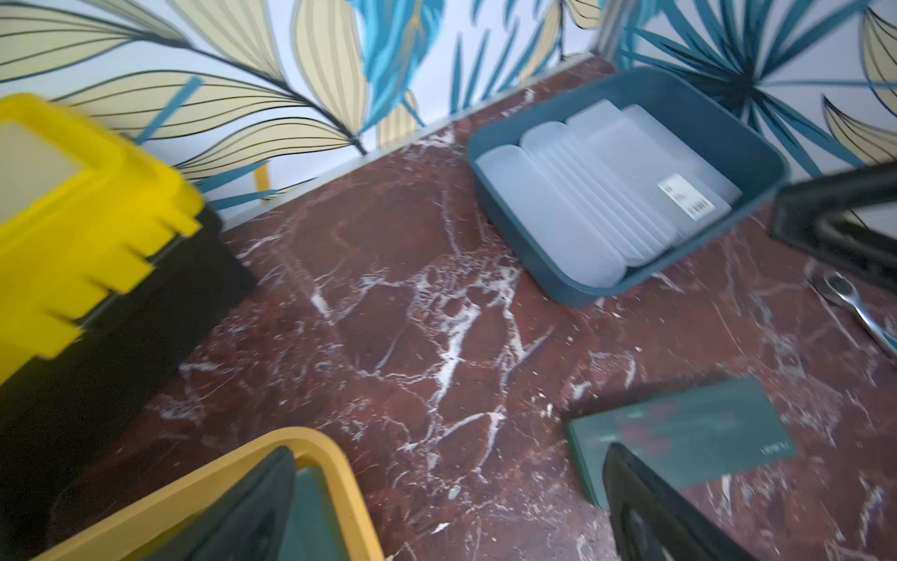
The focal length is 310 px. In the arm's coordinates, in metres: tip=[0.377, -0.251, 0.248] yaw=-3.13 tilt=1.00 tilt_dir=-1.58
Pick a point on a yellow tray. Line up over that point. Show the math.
Yellow tray: at (151, 521)
Going straight down, the gripper lands at: (438, 469)
Gap right in the image ≈ -0.216 m
Gap up in the image ≈ -0.032 m
Image right, in the arm's axes = (cos(yaw), sin(yaw)) = (cos(-3.13), sin(-3.13)) = (-1.000, -0.012)
Image up, in the arm's axes = (-sin(yaw), cos(yaw)) = (0.012, -1.000)
Move = gap right · image right + gap up · image up = -0.216 · (-1.000, -0.012) + (-0.032) · (0.012, -1.000) = (0.216, 0.035) m
Goal = tip + move = (0.377, -0.251) + (0.216, 0.035) = (0.593, -0.216) m
Length of the move = √(0.216² + 0.035²) = 0.219 m
Already lined up (within 0.02 m)? 0.219 ≥ 0.02, so no
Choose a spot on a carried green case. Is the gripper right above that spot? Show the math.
Carried green case: at (705, 433)
Going straight down, the gripper lands at: (438, 469)
Gap right in the image ≈ 0.249 m
Gap up in the image ≈ 0.026 m
Image right, in the arm's axes = (cos(yaw), sin(yaw)) = (cos(-3.13), sin(-3.13)) = (-1.000, -0.012)
Image up, in the arm's axes = (-sin(yaw), cos(yaw)) = (0.012, -1.000)
Move = gap right · image right + gap up · image up = 0.249 · (-1.000, -0.012) + 0.026 · (0.012, -1.000) = (-0.249, -0.029) m
Goal = tip + move = (0.377, -0.251) + (-0.249, -0.029) = (0.128, -0.280) m
Length of the move = √((-0.249)² + (-0.029)²) = 0.251 m
Lined up (within 0.02 m)? 0.251 ≥ 0.02, so no
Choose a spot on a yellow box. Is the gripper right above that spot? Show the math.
Yellow box: at (95, 203)
Going straight down, the gripper lands at: (438, 469)
Gap right in the image ≈ -0.236 m
Gap up in the image ≈ 0.143 m
Image right, in the arm's axes = (cos(yaw), sin(yaw)) = (cos(-3.13), sin(-3.13)) = (-1.000, -0.012)
Image up, in the arm's axes = (-sin(yaw), cos(yaw)) = (0.012, -1.000)
Move = gap right · image right + gap up · image up = -0.236 · (-1.000, -0.012) + 0.143 · (0.012, -1.000) = (0.238, -0.140) m
Goal = tip + move = (0.377, -0.251) + (0.238, -0.140) = (0.615, -0.391) m
Length of the move = √(0.238² + (-0.140)²) = 0.276 m
Lined up (within 0.02 m)? 0.276 ≥ 0.02, so no
